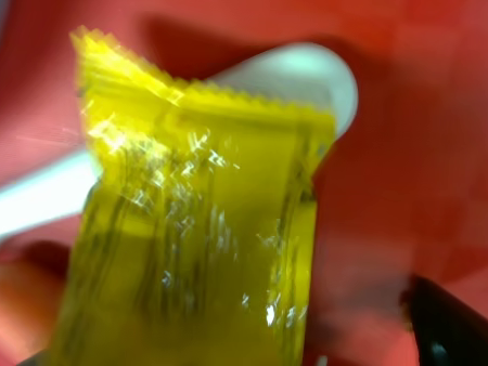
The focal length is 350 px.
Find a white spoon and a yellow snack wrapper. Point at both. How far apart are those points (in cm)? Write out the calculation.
White spoon: pixel (297, 73), depth ≈ 7.1 cm
Yellow snack wrapper: pixel (187, 293), depth ≈ 6.8 cm
Offset across the image ≈ 4.9 cm
Depth offset = 7.1 - 6.8 = 0.3 cm
Straight-line distance = √(offset across the image² + depth offset²) = √(4.9² + 0.3²) = 4.9 cm
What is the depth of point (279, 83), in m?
0.072
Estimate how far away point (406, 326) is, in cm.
10.1
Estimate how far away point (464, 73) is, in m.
0.074
